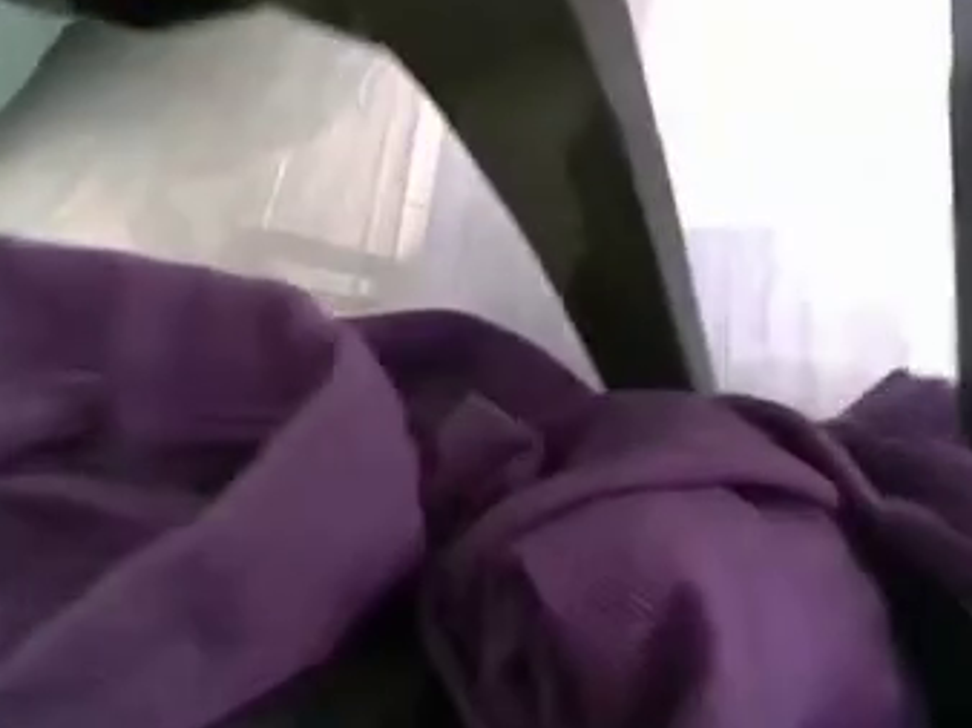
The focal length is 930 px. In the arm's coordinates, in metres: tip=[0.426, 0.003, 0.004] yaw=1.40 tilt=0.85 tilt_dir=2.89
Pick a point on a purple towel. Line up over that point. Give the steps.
Purple towel: pixel (76, 476)
Where the gripper would land: (713, 603)
Offset right in the image: about -0.068 m
Offset up in the image: about 0.006 m
Image right, in the arm's axes = (cos(yaw), sin(yaw)) = (cos(1.40), sin(1.40)) = (0.170, 0.985)
Image up, in the arm's axes = (-sin(yaw), cos(yaw)) = (-0.985, 0.170)
Move = offset right * image right + offset up * image up = -0.068 * (0.170, 0.985) + 0.006 * (-0.985, 0.170) = (-0.017, -0.066) m
New position = tip + move = (0.426, 0.003) + (-0.017, -0.066) = (0.409, -0.063) m
Length of the move = sqrt((-0.017)^2 + (-0.066)^2) = 0.068 m
Lined up before the move (within 0.02 m)? 0.068 >= 0.02, so no
